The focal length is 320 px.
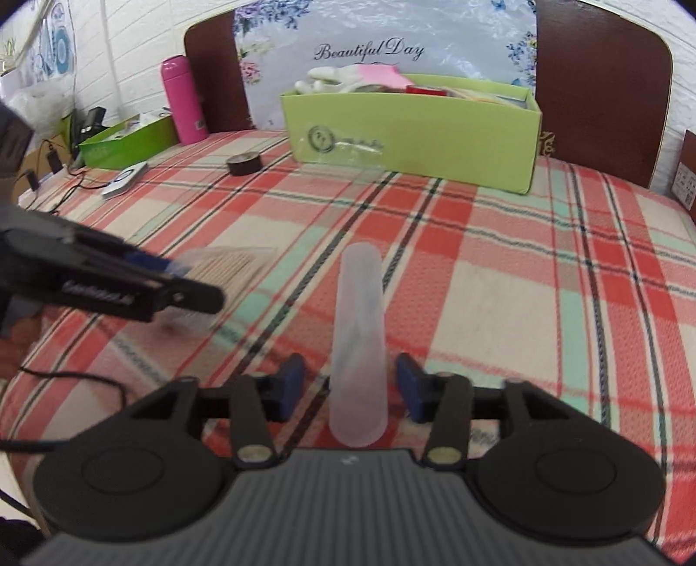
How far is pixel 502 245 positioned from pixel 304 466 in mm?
233

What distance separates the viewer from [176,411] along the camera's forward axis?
0.069 metres

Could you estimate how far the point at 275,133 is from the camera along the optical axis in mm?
499

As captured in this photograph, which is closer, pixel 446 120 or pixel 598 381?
pixel 598 381

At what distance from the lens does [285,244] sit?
0.258m

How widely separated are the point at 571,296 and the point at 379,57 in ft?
1.325

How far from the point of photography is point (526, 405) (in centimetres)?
7.8

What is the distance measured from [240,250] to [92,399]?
6.63 inches

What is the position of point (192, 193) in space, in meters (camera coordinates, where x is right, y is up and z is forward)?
(-0.194, 0.111, 0.362)

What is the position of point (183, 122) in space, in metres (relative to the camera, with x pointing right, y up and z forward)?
(-0.335, 0.324, 0.539)

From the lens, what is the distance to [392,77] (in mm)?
370

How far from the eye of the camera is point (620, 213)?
25.3cm

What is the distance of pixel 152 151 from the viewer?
0.539 m

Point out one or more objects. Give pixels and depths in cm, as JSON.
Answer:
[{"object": "pink bottle", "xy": [182, 100], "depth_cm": 50.9}, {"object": "frosted plastic tube", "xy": [358, 343], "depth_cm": 14.4}]

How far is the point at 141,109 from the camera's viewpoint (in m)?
0.673

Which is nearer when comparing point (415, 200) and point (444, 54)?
point (415, 200)

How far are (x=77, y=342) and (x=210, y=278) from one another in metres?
0.133

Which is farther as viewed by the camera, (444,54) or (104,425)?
(444,54)
